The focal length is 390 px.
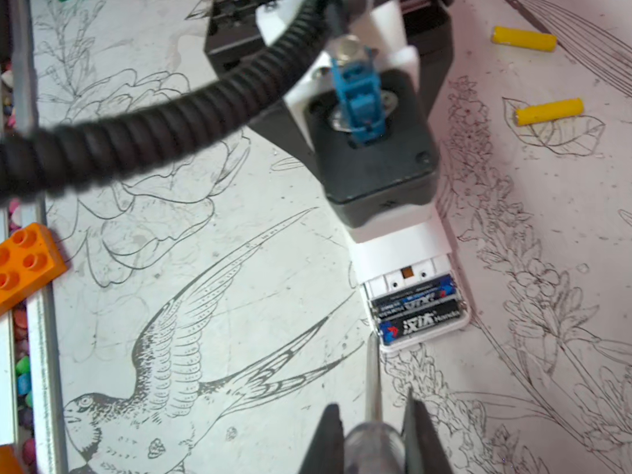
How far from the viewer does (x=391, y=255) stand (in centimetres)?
20.9

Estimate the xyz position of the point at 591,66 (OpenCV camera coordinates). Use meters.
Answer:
(0.190, -0.110, 0.239)

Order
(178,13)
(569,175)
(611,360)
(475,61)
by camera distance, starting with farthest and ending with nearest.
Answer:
(178,13), (475,61), (569,175), (611,360)

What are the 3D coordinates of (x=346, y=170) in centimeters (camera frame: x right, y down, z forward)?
(0.8, -1.6, 9.8)

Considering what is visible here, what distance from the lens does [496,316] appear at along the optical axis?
0.208 meters

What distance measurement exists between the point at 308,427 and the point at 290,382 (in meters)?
0.022

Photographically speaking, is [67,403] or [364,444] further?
[67,403]

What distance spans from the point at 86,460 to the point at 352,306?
14.9 cm

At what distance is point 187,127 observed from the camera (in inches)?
2.68

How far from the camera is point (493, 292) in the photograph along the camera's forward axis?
0.212 meters

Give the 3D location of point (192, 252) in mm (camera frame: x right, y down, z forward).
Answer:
(-71, 8, 246)

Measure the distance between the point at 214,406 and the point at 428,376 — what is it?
0.367ft

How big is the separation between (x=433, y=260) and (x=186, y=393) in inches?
5.71

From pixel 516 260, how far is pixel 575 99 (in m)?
0.108

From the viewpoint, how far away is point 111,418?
228mm

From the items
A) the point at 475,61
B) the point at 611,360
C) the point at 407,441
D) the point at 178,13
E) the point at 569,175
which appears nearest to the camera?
the point at 407,441

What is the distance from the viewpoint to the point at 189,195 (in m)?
0.257

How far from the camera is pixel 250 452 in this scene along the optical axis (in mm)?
212

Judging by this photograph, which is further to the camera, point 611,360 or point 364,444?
point 611,360

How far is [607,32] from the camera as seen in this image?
0.802ft

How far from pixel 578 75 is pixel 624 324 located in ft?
0.507

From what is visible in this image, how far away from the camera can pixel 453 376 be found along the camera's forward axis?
0.670 ft

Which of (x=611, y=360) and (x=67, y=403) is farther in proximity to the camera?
(x=67, y=403)
